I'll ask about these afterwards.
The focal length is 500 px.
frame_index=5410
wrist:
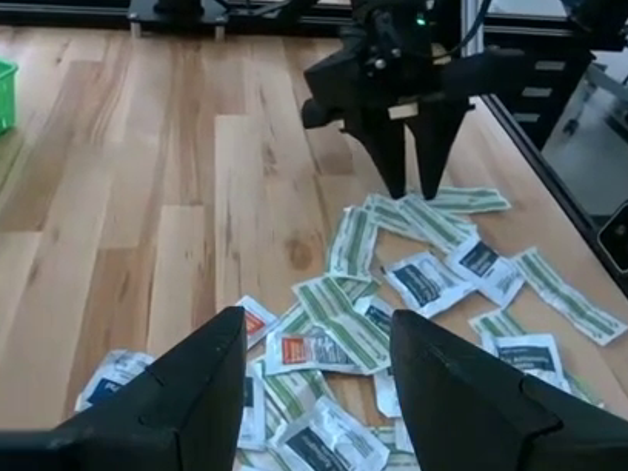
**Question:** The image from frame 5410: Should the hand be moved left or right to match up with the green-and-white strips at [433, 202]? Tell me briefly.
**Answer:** Right, no doubt.

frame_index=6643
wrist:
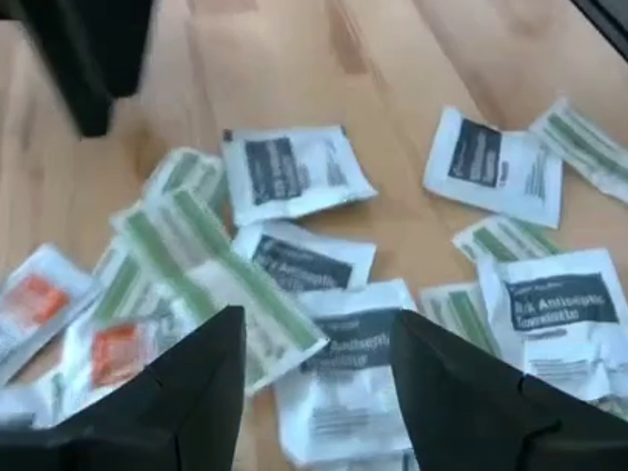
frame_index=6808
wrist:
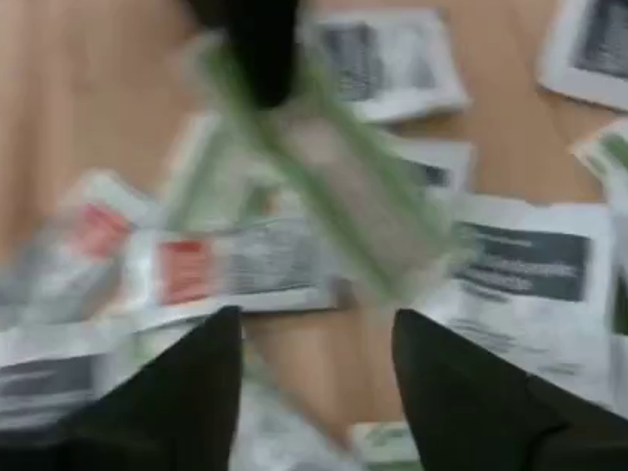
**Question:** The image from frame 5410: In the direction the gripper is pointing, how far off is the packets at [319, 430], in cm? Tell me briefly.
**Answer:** The packets at [319, 430]: 13.5 cm.

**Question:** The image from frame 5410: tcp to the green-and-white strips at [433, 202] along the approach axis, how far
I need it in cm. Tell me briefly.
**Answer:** 33.4 cm.

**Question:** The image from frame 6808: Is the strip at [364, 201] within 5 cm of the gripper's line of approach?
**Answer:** yes

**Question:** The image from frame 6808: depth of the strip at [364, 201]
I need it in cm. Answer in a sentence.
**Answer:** Its depth is about 15.5 cm.

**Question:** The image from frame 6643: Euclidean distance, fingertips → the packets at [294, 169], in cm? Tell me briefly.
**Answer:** 11.3 cm from the fingertips.

